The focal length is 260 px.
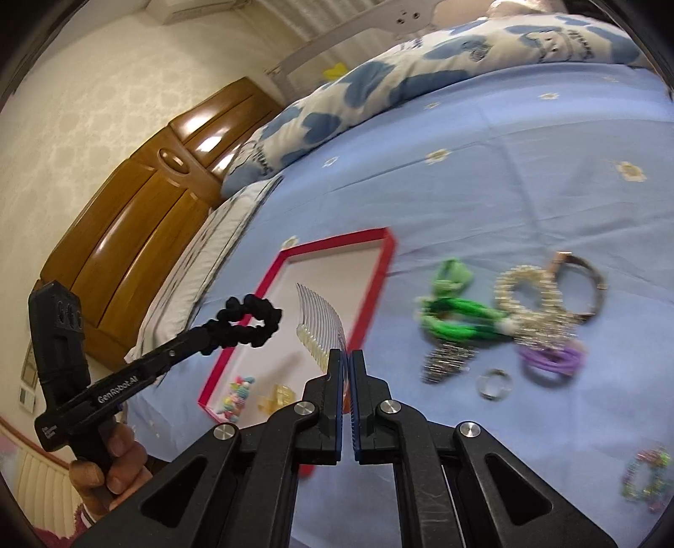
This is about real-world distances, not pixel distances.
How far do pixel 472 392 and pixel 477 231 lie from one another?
0.565ft

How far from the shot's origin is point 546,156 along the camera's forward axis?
0.238 metres

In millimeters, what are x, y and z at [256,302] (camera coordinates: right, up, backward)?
(-79, -12, -227)

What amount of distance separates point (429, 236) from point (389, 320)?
4.49 inches

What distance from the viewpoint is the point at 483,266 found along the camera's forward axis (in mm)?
226

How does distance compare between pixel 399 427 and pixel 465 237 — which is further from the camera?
pixel 465 237

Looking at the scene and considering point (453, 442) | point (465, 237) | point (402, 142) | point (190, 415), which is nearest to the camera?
point (453, 442)

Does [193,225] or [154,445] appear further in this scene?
[193,225]

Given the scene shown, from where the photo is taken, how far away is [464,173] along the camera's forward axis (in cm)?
31.6

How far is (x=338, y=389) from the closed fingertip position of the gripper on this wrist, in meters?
0.036

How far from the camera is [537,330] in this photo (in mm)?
150

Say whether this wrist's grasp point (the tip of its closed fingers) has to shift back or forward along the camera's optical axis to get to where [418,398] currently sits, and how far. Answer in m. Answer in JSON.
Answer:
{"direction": "forward", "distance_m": 0.058}

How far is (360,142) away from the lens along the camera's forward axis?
2.030 feet

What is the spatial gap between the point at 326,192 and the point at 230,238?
0.335 metres

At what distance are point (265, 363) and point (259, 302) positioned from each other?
122 millimetres

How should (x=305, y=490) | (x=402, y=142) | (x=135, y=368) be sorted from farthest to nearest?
(x=402, y=142)
(x=305, y=490)
(x=135, y=368)

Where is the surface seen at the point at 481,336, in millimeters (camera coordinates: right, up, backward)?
(106, -35, -177)

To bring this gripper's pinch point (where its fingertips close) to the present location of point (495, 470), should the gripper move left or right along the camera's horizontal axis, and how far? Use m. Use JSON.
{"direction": "right", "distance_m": 0.043}

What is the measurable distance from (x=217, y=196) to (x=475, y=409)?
4.071 ft

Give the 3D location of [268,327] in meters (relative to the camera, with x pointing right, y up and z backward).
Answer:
(-0.072, -0.037, -0.246)

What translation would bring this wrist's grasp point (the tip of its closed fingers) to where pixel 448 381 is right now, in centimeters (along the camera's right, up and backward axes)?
(8.2, -3.5, -5.3)

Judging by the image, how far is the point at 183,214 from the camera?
0.930 m

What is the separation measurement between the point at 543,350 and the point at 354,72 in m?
0.941

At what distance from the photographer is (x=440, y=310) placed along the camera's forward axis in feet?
0.701

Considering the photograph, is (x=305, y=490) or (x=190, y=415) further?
(x=190, y=415)

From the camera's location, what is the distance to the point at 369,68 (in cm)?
63.0

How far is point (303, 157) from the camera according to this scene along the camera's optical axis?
0.847 meters
